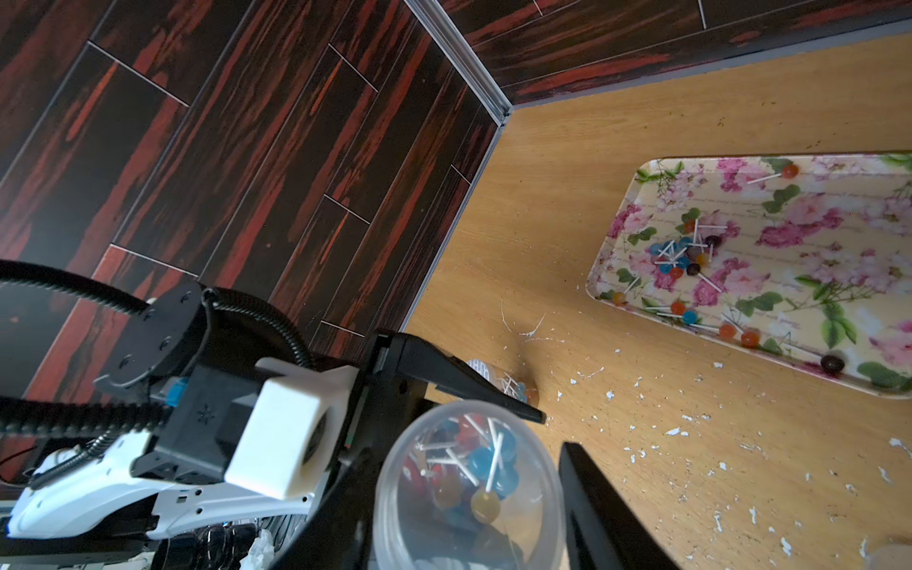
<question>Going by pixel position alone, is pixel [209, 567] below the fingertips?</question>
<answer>yes</answer>
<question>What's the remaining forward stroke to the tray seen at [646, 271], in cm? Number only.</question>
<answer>32.3</answer>
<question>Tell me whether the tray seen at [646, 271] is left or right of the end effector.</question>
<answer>right</answer>
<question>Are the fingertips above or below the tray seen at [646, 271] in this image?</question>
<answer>below</answer>
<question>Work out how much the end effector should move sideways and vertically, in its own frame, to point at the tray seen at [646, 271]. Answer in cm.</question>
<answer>right: 24.1, then down: 8.8</answer>
